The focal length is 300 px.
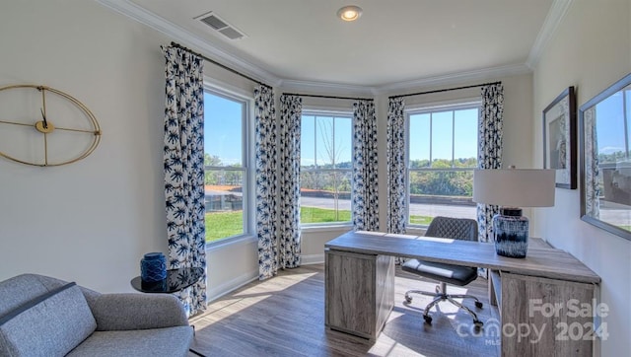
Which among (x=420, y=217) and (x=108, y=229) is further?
(x=420, y=217)

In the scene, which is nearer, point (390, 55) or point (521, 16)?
point (521, 16)

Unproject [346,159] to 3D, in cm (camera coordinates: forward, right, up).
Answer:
(468, 49, 30)

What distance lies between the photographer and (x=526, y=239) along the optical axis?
2.08 meters

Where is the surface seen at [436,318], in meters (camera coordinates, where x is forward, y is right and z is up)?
(2.84, 1.15, -1.33)

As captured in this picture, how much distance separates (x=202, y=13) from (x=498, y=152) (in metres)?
3.64

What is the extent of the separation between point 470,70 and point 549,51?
106 centimetres

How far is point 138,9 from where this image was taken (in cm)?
241

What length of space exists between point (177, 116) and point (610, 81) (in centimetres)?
301

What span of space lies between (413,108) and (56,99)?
4.00 meters

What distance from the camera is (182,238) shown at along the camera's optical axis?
272 cm

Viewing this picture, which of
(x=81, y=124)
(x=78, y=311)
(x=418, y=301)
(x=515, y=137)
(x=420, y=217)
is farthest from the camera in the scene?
(x=420, y=217)

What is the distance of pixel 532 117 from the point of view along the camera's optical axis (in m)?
3.65

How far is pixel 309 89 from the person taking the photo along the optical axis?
4406 millimetres

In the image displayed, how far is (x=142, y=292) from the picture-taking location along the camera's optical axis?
6.73 feet

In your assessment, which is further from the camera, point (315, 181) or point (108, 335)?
point (315, 181)

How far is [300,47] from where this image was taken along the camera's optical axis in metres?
3.15

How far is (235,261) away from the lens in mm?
3623

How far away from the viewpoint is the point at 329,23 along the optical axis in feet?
8.57

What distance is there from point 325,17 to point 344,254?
200 centimetres

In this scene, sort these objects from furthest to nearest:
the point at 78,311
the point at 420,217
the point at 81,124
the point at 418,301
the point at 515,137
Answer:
the point at 420,217 > the point at 515,137 > the point at 418,301 > the point at 81,124 > the point at 78,311

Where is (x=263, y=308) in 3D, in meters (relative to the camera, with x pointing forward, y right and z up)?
(3.07, -0.53, -1.33)

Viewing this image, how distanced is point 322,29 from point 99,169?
2187 mm
